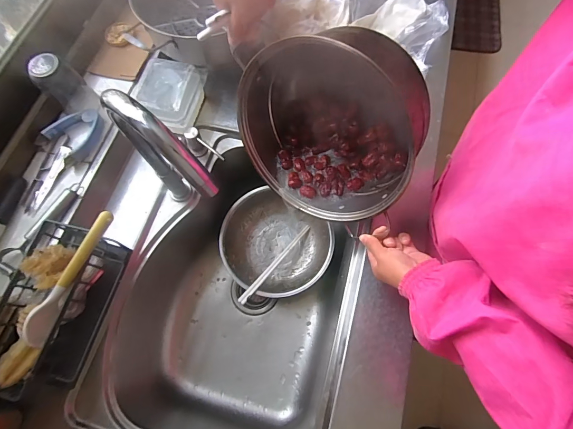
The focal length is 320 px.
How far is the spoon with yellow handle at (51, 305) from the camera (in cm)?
43.9
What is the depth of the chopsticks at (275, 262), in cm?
70.0
